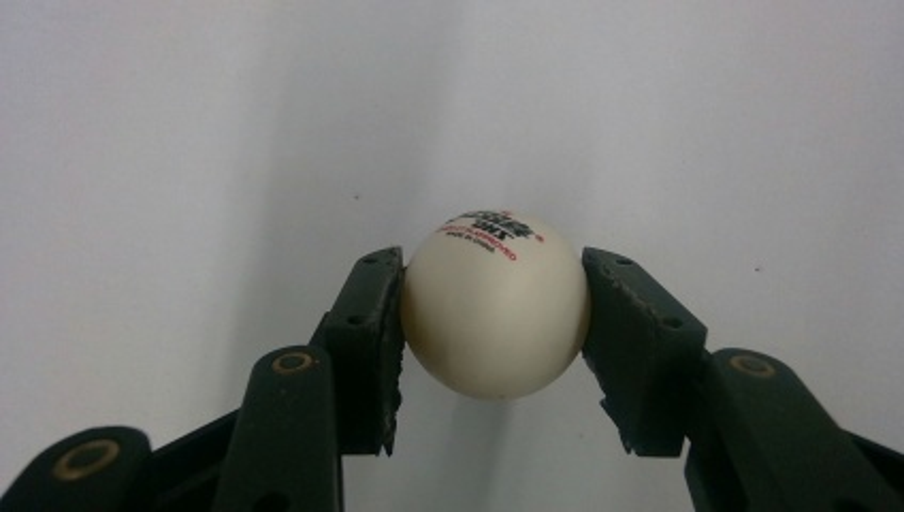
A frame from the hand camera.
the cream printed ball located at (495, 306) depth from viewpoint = 70 mm
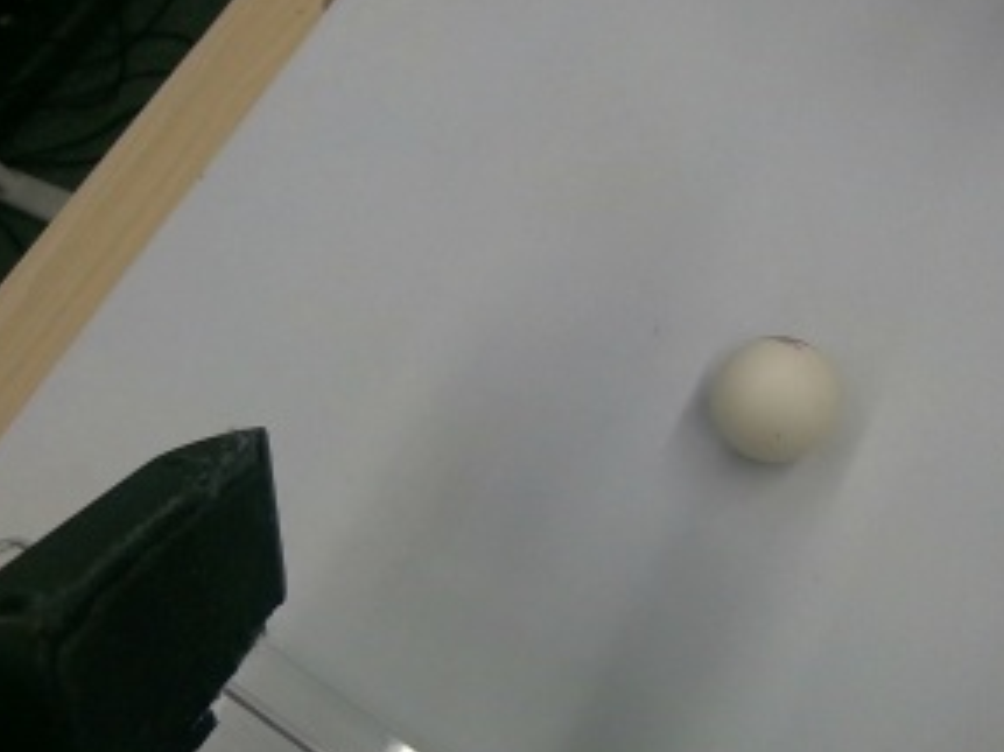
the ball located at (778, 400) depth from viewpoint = 229 mm
